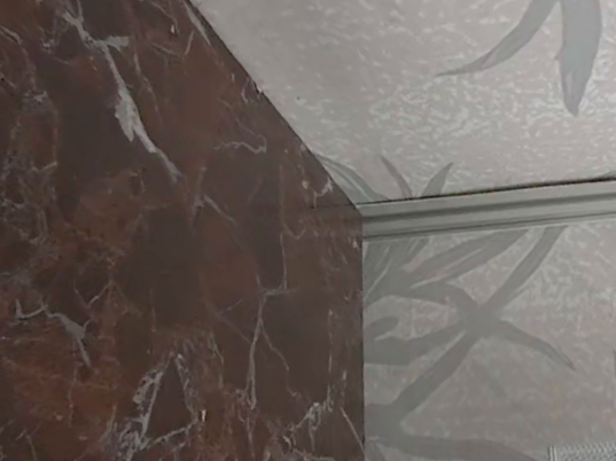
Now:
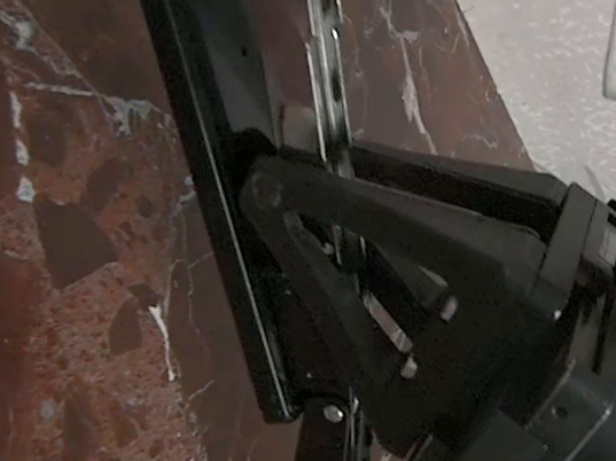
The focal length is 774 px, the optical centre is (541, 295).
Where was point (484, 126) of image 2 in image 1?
[245, 130]
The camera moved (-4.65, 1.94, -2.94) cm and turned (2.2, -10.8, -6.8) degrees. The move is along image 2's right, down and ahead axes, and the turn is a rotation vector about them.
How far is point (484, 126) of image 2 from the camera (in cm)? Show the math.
In image 1: (245, 130)
Lens distortion: small, but non-square pixels can throw off triangulation
Estimated depth ≈ 61.4 cm
